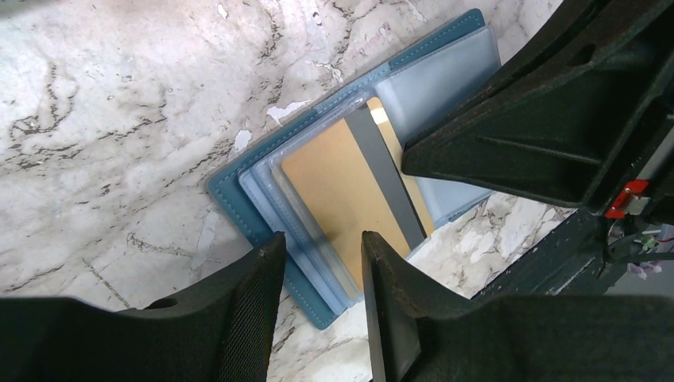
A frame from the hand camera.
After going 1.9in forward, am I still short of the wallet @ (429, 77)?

yes

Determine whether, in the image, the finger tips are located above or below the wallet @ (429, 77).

below

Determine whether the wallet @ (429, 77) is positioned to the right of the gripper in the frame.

yes

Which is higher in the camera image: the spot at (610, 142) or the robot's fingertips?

the spot at (610, 142)

